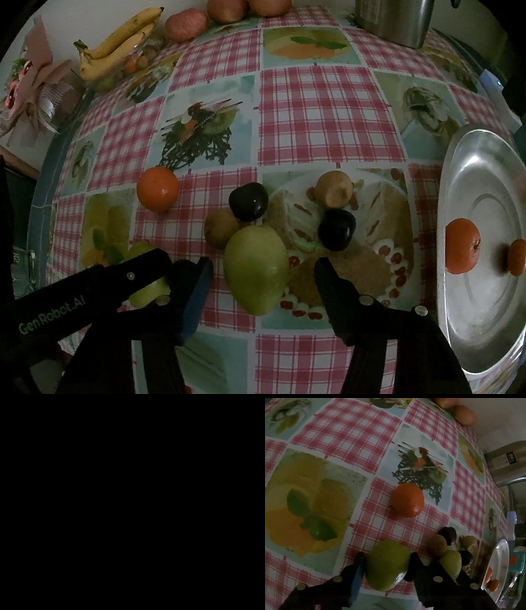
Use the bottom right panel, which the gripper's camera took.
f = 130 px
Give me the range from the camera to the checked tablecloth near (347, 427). In this image, the depth of the checked tablecloth near (347, 427) is roughly 14.2 cm.
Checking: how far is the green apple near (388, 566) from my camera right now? The range from the camera to the green apple near (388, 566) is 9.7 cm.
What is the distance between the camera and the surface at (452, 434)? The surface at (452, 434) has a depth from the camera of 24.5 cm.
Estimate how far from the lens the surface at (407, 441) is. The camera is separated from the surface at (407, 441) by 17.9 cm.
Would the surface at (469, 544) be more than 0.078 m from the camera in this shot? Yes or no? yes
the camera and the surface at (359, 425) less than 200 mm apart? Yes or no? yes
